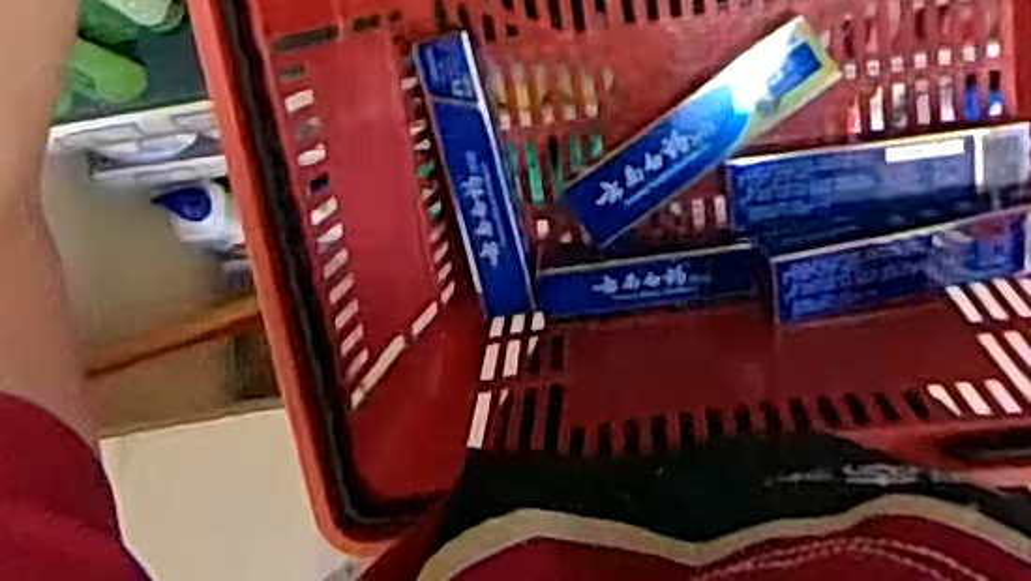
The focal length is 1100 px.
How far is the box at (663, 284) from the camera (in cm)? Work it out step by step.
Edges: (537, 298), (763, 268)
Real span: about 14.4 cm
Span in the image = sqrt((763 - 537)^2 + (298 - 268)^2) = 228 px
Distance from the camera = focal length * real span / span in the image = 1100 * 14.4 / 228 = 69.5 cm
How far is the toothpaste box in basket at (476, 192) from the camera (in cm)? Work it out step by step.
Edges: (441, 34), (516, 313)
Real span: about 18.5 cm
Span in the image = sqrt((516 - 441)^2 + (313 - 34)^2) = 289 px
Distance from the camera = focal length * real span / span in the image = 1100 * 18.5 / 289 = 70.4 cm
